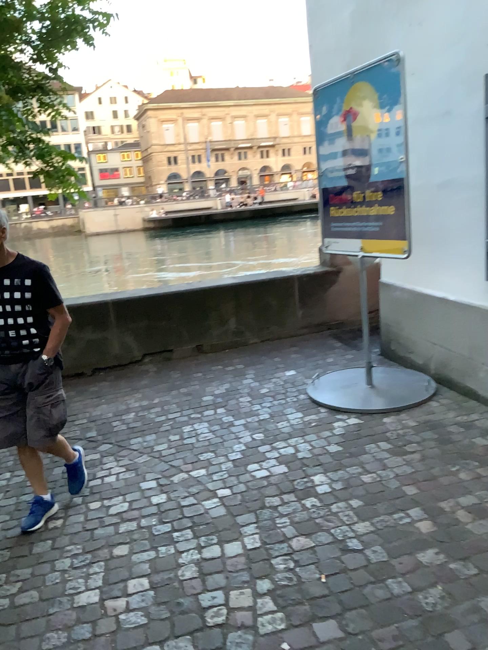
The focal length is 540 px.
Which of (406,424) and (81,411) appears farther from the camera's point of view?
(81,411)

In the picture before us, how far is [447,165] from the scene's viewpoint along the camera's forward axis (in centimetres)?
370

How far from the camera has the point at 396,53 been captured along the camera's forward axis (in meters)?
3.46

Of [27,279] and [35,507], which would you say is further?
[35,507]

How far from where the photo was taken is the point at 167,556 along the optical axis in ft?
7.78

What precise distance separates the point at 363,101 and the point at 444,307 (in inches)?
60.9

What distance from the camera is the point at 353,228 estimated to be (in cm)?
400

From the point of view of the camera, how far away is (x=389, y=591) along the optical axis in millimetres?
2008

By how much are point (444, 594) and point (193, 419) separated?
2318 millimetres

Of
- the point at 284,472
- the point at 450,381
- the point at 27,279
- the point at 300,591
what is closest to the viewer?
the point at 300,591

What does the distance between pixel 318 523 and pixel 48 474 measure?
5.75 ft

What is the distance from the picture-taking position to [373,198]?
371 cm

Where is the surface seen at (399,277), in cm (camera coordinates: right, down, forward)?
(130, -34, 452)

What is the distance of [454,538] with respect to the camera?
228cm

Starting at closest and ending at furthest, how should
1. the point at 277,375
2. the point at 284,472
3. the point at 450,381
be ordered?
the point at 284,472 → the point at 450,381 → the point at 277,375

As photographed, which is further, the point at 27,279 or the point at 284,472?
the point at 284,472

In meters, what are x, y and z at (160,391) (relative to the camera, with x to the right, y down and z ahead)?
(-0.71, 0.63, 4.67)

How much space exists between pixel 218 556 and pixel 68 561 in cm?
68

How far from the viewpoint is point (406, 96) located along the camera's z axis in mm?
3984

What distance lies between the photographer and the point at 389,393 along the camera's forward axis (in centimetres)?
392

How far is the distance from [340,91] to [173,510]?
3.05m

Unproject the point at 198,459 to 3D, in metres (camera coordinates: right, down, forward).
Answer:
(-0.27, 0.87, 3.32)

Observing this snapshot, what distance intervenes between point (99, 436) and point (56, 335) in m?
1.43
